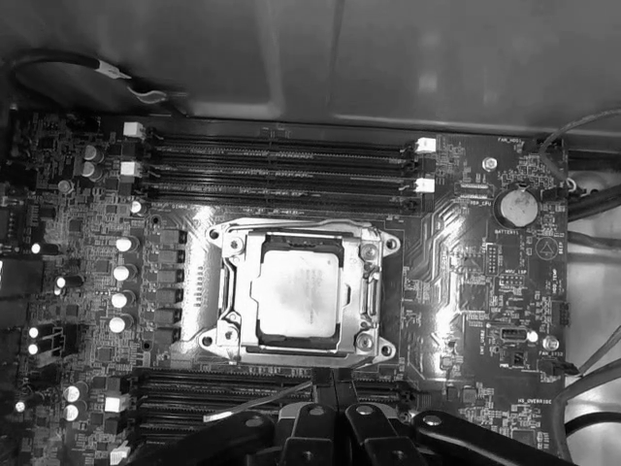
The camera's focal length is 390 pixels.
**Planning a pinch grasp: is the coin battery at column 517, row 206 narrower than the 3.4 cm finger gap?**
Yep.

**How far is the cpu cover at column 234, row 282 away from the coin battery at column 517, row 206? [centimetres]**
15.3 cm.

